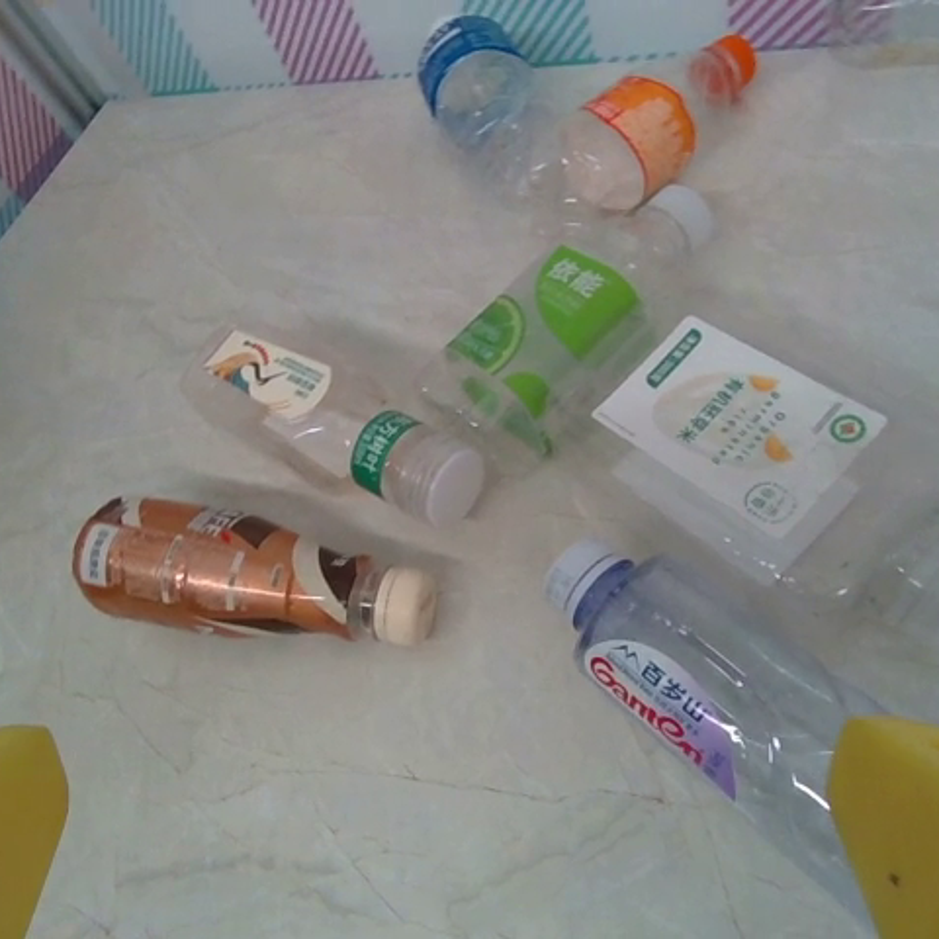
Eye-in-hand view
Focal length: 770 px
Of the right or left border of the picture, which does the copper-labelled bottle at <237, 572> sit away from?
Right
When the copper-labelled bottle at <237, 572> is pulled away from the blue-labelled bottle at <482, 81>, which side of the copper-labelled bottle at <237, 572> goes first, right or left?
Left
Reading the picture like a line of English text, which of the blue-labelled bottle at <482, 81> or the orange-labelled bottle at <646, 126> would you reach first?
The blue-labelled bottle
